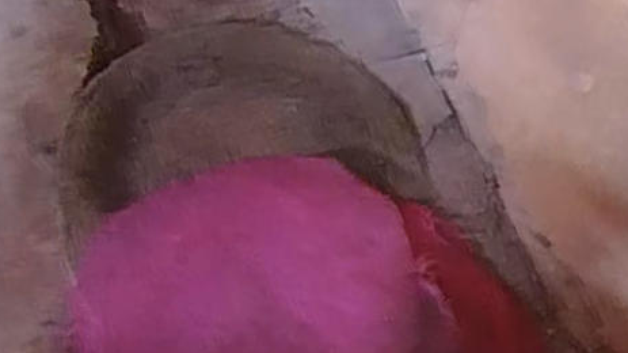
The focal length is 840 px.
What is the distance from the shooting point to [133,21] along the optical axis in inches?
47.15

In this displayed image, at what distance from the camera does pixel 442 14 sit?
1.020m

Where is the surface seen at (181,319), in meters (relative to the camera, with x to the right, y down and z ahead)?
(-0.136, 0.147, 0.849)

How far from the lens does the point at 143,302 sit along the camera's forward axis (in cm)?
85.9

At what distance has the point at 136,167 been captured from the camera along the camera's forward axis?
101.5cm

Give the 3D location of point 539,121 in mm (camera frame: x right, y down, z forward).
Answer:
(226, -55, 846)

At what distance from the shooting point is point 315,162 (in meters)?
0.991

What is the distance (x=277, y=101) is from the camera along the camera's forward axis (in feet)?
3.562

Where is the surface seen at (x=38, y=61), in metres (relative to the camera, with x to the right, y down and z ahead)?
(-0.365, -0.152, 1.111)

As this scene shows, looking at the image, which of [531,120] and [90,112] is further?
[90,112]

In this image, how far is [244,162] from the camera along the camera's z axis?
99.7 centimetres

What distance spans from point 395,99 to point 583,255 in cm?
35.1

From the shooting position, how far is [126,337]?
84.3 cm

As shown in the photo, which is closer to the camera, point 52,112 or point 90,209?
point 90,209

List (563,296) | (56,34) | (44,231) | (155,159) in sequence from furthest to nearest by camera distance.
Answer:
(56,34) > (155,159) > (44,231) > (563,296)

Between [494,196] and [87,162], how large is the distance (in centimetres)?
48.5

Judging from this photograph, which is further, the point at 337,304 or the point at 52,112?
the point at 52,112

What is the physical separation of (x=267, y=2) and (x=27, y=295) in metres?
0.557

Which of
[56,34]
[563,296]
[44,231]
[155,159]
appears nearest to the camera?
[563,296]

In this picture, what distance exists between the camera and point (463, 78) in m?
0.995

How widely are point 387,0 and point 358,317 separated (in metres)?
0.499

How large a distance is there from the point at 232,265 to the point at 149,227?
103 mm

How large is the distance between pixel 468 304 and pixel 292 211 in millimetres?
219
